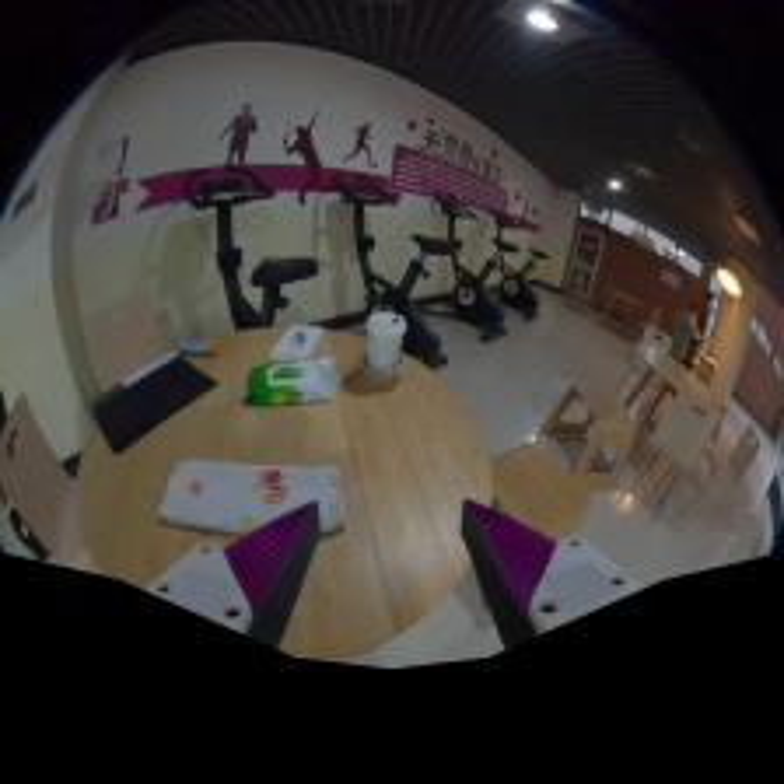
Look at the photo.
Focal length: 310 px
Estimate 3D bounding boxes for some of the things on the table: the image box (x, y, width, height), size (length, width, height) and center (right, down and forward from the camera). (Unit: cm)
- white folded towel: [158, 462, 185, 74]; [29.7, 11.6, 2.4]; [-22.3, 16.0, 40.8] cm

